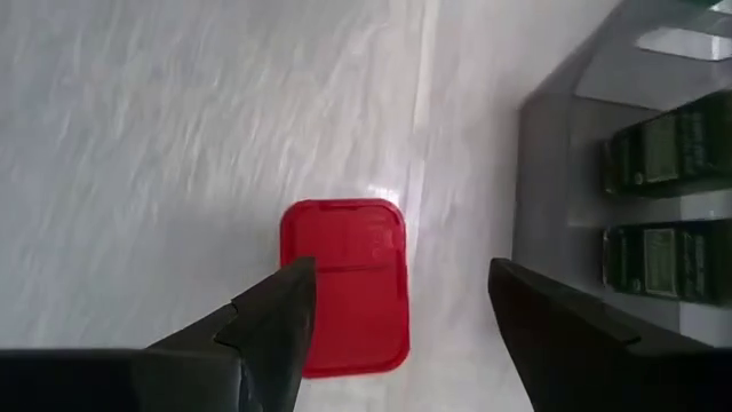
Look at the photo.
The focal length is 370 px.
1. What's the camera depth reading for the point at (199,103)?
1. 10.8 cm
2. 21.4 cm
2
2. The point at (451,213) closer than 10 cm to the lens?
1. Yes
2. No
2
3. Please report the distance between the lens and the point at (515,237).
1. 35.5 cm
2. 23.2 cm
2
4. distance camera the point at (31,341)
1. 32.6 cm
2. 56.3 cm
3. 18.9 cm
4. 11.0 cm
3
